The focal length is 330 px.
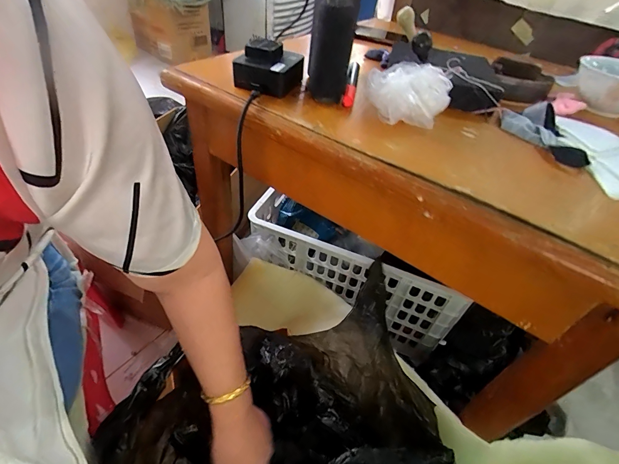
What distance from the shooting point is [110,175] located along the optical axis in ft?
0.73

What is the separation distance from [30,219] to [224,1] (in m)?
2.36

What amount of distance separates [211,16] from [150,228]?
7.867 ft

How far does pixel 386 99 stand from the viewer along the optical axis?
15.27 inches

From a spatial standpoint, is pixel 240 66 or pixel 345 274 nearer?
pixel 240 66

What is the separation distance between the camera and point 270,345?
1.670ft

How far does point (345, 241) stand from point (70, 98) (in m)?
0.61

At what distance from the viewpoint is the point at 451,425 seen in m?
0.50

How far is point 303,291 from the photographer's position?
2.352ft

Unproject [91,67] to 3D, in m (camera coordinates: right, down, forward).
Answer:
(-0.112, -0.085, 0.172)

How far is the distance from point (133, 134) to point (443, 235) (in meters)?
0.29

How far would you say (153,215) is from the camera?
0.861 feet

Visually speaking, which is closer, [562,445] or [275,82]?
[275,82]

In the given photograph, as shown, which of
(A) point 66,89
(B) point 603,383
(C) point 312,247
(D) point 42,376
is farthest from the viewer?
(B) point 603,383

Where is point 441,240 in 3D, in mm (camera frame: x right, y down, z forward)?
(138, 9, 348)

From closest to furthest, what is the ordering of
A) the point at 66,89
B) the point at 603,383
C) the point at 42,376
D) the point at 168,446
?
the point at 66,89, the point at 42,376, the point at 168,446, the point at 603,383

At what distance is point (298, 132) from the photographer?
378 millimetres

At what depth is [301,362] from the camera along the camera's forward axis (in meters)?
0.50

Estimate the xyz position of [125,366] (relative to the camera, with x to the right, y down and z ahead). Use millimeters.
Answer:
(-398, 290, 723)

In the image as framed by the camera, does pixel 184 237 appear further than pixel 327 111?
No

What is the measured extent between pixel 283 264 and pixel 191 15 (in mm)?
1740

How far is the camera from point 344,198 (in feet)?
1.30

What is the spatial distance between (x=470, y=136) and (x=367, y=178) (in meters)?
0.15
